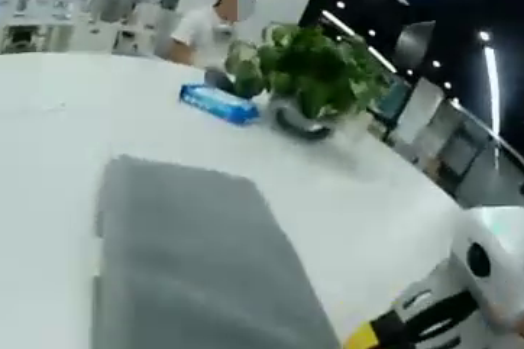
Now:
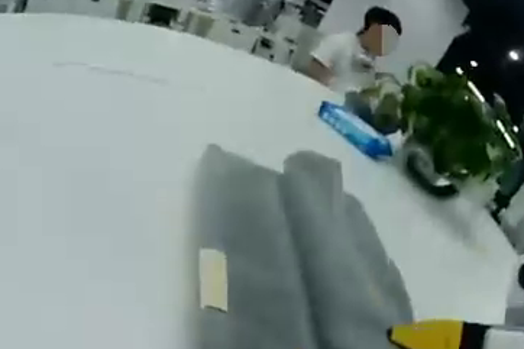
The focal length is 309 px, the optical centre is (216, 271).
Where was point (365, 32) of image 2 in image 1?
[221, 3]
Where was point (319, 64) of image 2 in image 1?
[180, 44]
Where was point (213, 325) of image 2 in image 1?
[117, 315]
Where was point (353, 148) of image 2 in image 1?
[219, 120]
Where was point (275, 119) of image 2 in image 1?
[139, 117]
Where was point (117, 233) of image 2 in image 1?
[26, 268]
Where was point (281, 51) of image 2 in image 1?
[143, 39]
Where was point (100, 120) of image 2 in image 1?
out of view
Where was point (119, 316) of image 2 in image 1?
[47, 332]
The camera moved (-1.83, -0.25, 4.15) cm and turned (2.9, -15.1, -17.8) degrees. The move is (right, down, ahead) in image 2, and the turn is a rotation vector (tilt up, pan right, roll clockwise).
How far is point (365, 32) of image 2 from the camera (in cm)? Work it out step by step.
In image 1: (221, 3)
Lens distortion: too large to triangulate
Depth by eye ≈ 123.2 cm
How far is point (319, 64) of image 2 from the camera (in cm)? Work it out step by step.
In image 1: (180, 44)
Lens distortion: too large to triangulate
Depth by eye ≈ 137.9 cm
